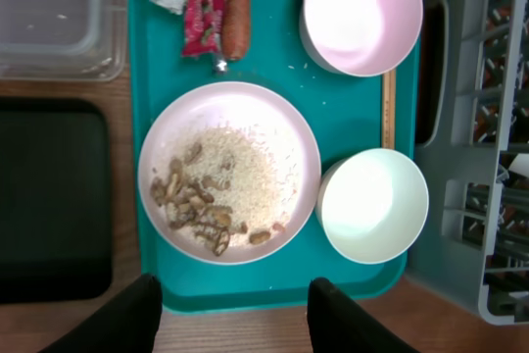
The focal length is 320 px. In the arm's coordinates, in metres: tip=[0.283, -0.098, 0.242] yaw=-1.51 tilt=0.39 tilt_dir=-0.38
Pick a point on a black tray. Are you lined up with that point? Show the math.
Black tray: at (10, 196)
Where the gripper would land: (196, 186)
Offset right in the picture ≈ -0.184 m
Offset up in the picture ≈ -0.011 m
Picture right, in the arm's axes = (cos(yaw), sin(yaw)) = (cos(-1.51), sin(-1.51)) = (0.061, -0.998)
Picture up, in the arm's axes = (-sin(yaw), cos(yaw)) = (0.998, 0.061)
Move = offset right × picture right + offset up × picture up = -0.184 × (0.061, -0.998) + (-0.011) × (0.998, 0.061) = (-0.022, 0.183) m
New position = tip + move = (0.283, -0.098) + (-0.022, 0.183) = (0.261, 0.085) m
Length of the move = √((-0.022)² + 0.183²) = 0.184 m
Lined up (within 0.02 m)? 0.184 ≥ 0.02, so no
